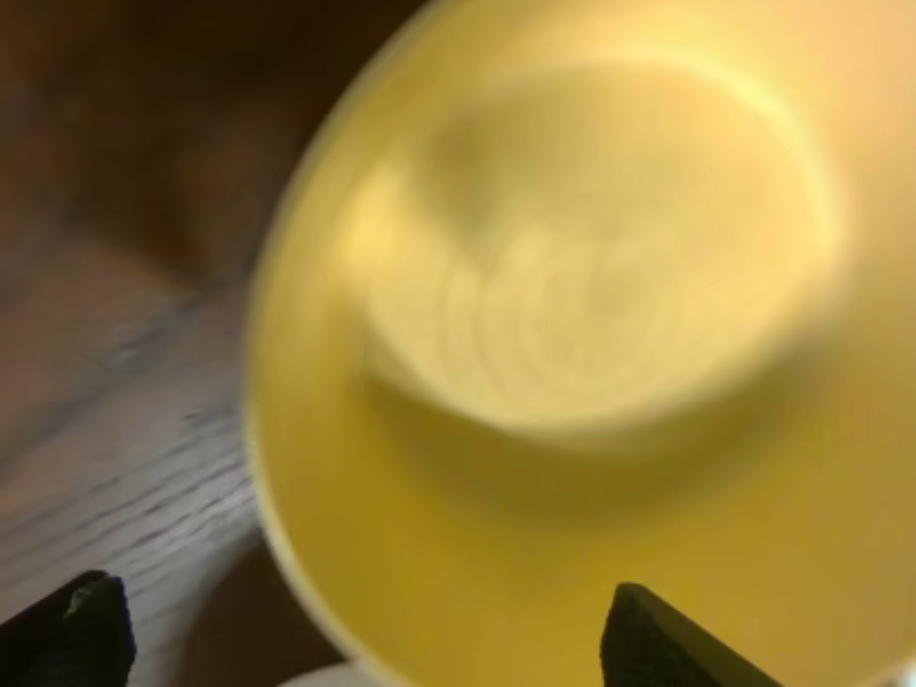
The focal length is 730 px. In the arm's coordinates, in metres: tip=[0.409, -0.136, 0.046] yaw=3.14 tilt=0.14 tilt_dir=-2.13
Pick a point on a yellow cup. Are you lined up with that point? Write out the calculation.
Yellow cup: pixel (665, 333)
Going straight down, the gripper lands at: (345, 534)
Error right in the image ≈ 0.063 m
Error up in the image ≈ 0.027 m
Image right, in the arm's axes = (cos(yaw), sin(yaw)) = (cos(3.14), sin(3.14)) = (-1.000, 0.002)
Image up, in the arm's axes = (-sin(yaw), cos(yaw)) = (-0.002, -1.000)
Move = error right × image right + error up × image up = 0.063 × (-1.000, 0.002) + 0.027 × (-0.002, -1.000) = (-0.063, -0.027) m
Goal = tip + move = (0.409, -0.136) + (-0.063, -0.027) = (0.346, -0.163) m
Length of the move = √((-0.063)² + (-0.027)²) = 0.069 m
Lined up (within 0.02 m)? 0.069 ≥ 0.02, so no
